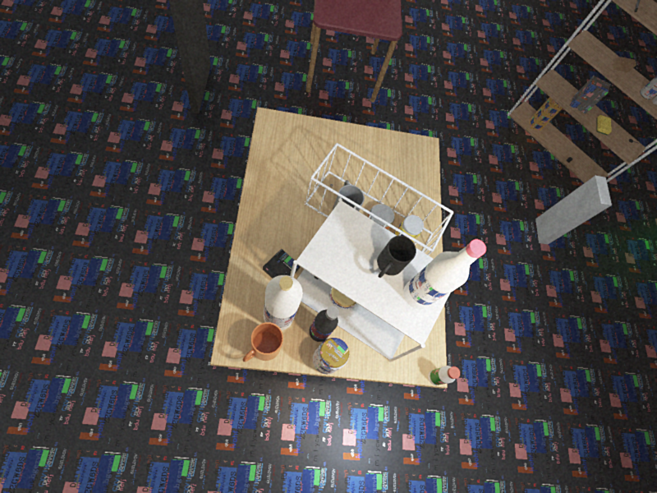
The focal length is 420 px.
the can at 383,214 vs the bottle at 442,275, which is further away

the can

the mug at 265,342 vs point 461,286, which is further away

point 461,286

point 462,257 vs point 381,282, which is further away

point 381,282

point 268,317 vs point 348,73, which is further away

point 348,73

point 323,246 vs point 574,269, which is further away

point 574,269

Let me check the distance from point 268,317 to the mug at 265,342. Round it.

about 11 centimetres

